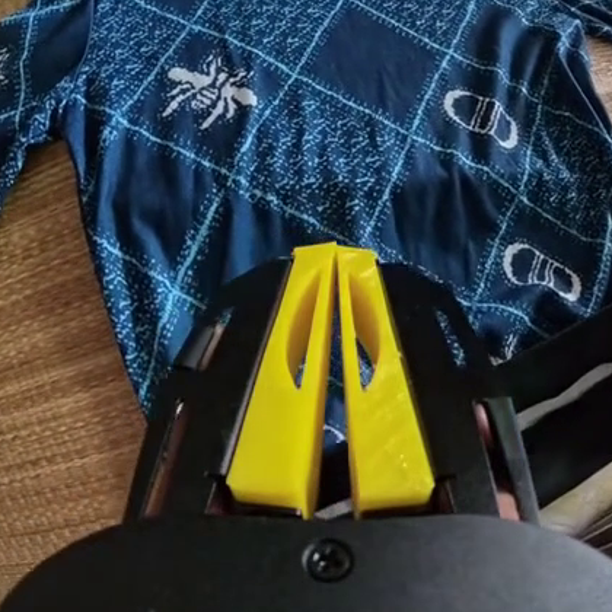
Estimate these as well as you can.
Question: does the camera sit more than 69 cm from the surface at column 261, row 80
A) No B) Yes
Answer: A

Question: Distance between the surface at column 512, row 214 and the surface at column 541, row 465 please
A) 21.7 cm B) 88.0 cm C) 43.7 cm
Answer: A

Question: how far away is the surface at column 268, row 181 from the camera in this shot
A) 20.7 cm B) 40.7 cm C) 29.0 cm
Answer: C

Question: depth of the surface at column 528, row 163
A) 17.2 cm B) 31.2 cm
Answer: B

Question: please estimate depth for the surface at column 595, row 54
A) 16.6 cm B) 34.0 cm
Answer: B

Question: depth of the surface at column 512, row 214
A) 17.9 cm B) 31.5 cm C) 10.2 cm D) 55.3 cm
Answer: B

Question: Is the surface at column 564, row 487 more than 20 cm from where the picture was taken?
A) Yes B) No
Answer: A

